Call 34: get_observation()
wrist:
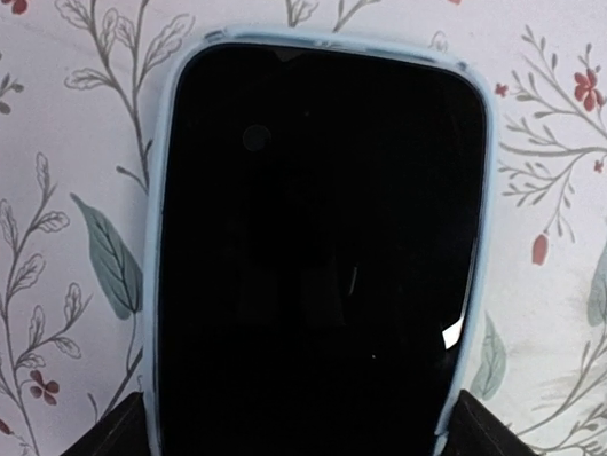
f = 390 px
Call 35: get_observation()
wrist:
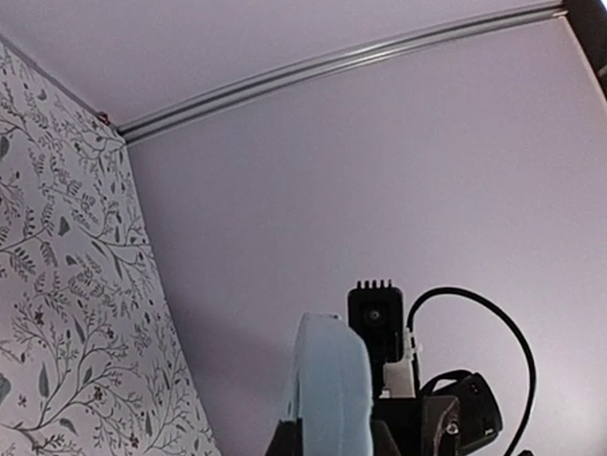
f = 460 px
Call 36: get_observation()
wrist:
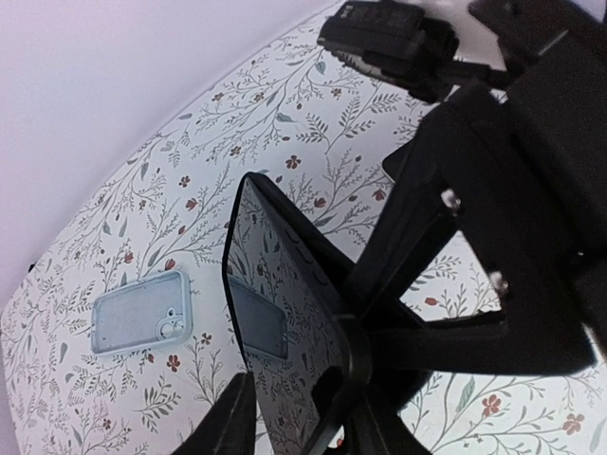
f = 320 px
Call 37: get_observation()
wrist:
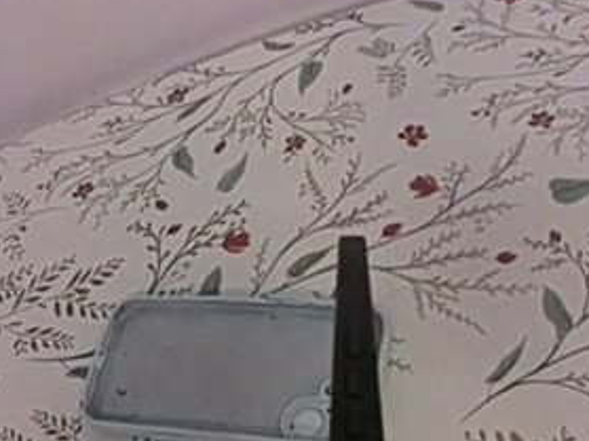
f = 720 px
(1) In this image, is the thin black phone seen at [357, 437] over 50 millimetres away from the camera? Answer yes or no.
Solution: yes
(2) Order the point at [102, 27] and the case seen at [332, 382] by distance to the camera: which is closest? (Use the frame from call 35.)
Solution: the case seen at [332, 382]
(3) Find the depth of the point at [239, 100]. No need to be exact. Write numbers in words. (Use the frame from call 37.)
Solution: four hundred sixty-nine millimetres
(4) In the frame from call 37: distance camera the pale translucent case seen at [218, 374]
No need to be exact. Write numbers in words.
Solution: three hundred forty-two millimetres
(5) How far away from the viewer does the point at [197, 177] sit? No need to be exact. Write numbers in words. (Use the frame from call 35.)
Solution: eight hundred one millimetres
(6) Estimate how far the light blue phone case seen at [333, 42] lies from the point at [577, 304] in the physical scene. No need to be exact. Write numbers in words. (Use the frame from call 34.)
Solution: one hundred millimetres
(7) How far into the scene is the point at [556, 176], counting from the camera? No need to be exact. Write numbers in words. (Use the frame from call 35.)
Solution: seven hundred eighty-eight millimetres
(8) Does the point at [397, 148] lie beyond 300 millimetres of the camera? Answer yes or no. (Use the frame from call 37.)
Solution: yes
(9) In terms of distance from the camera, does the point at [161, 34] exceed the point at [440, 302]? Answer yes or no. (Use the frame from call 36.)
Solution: yes
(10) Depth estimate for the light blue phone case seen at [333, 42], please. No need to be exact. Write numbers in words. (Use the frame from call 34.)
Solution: eighty-seven millimetres
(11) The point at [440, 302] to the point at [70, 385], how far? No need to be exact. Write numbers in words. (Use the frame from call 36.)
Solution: four hundred thirty-six millimetres
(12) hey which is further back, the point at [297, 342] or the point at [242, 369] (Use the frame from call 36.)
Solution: the point at [242, 369]
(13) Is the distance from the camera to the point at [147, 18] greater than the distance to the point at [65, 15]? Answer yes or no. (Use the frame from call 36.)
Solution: yes
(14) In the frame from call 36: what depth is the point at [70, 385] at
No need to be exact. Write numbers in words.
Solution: three hundred five millimetres
